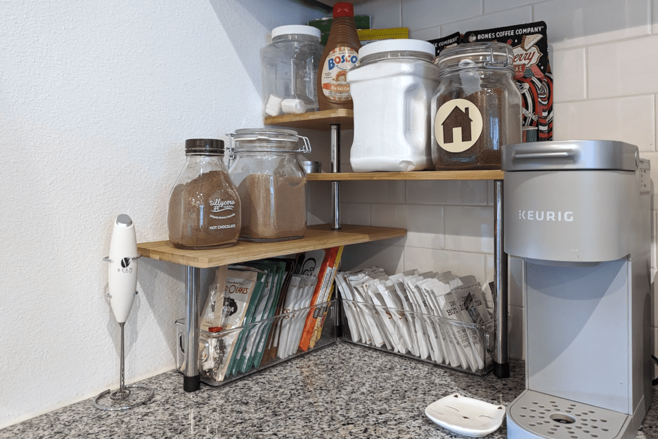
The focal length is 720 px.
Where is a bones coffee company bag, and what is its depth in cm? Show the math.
Position in the image: (527, 73)
Endpoints: (510, 26), (550, 139)
Span in the image = sqrt((550 - 510)^2 + (139 - 26)^2) = 120 px
True span ≈ 16.0 cm
Distance = focal length * true span / span in the image = 720 * 16.0 / 120 = 96.0 cm
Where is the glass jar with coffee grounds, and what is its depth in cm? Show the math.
Position in the image: (475, 106)
Endpoints: (464, 168), (486, 42)
Span in the image = sqrt((486 - 464)^2 + (168 - 42)^2) = 128 px
True span ≈ 15.7 cm
Distance = focal length * true span / span in the image = 720 * 15.7 / 128 = 88.3 cm
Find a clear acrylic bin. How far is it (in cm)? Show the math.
Position in the image: (260, 343)
Endpoints: (177, 366), (336, 322)
Span in the image = sqrt((336 - 177)^2 + (366 - 322)^2) = 165 px
True span ≈ 22.2 cm
Distance = focal length * true span / span in the image = 720 * 22.2 / 165 = 96.9 cm
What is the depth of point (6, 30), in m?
0.81
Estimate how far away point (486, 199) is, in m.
1.03
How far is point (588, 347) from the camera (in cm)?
76.0
